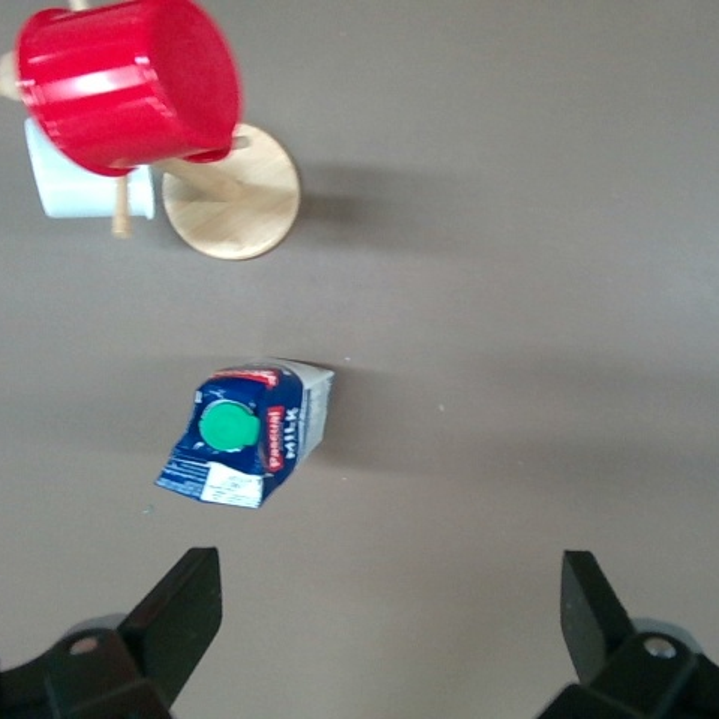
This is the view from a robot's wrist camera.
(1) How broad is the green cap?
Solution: 3.7 centimeters.
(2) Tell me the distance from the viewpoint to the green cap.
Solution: 37.1 centimeters.
